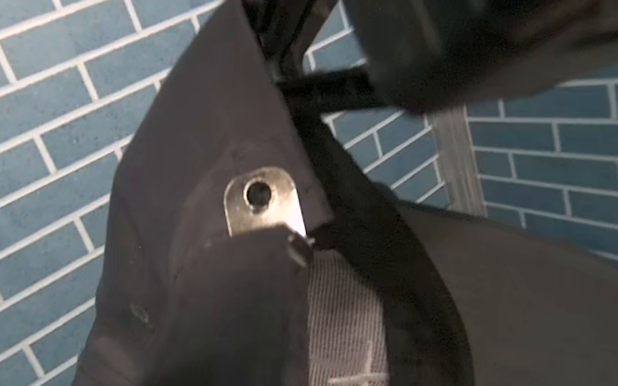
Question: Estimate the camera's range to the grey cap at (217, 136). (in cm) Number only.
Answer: 11.1

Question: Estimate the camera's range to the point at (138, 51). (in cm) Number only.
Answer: 45.4

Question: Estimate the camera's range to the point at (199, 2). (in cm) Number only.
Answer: 48.4

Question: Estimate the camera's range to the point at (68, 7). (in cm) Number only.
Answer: 41.1

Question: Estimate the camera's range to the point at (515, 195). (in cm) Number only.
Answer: 69.0

